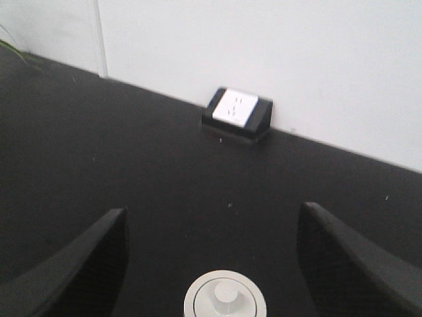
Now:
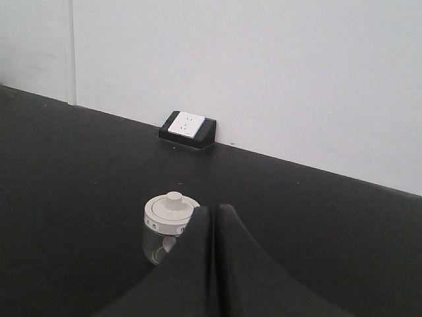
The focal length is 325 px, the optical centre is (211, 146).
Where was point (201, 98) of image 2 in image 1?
[253, 72]
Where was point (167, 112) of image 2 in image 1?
[211, 88]
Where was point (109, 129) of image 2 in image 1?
[144, 113]
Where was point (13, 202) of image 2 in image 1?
[28, 245]
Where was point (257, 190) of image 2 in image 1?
[333, 213]
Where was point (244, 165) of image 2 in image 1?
[312, 167]
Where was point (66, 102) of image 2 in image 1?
[97, 75]
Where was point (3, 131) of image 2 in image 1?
[26, 124]
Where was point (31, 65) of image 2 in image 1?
[55, 30]
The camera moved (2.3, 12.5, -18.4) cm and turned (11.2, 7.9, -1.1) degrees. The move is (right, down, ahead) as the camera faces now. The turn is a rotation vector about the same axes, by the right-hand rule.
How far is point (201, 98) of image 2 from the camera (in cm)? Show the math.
In image 1: (253, 72)
Lens distortion: small
With the camera's turn undone = (253, 72) rotated by (-11.2, -7.9, 1.1) degrees = (208, 138)
Shift in y = 138 - 98 = 40 px
Pixels from centre = 138 - 146 = -8 px
Depth = (focal length × move down - pixels from centre × move ahead) / shift = (325 × 12.5 - (-8) × (-18.4)) / 40 = (4062.5 - 147.2) / 40 = 3915.3 / 40 = 97.9 cm
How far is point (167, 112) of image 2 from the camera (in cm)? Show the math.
In image 1: (211, 88)
Lens distortion: small
With the camera's turn undone = (211, 88) rotated by (-11.2, -7.9, 1.1) degrees = (167, 152)
Shift in y = 152 - 112 = 40 px
Pixels from centre = 152 - 146 = 6 px
Depth = (focal length × move down - pixels from centre × move ahead) / shift = (325 × 12.5 - 6 × (-18.4)) / 40 = (4062.5 - (-110.4)) / 40 = 4172.9 / 40 = 104.3 cm
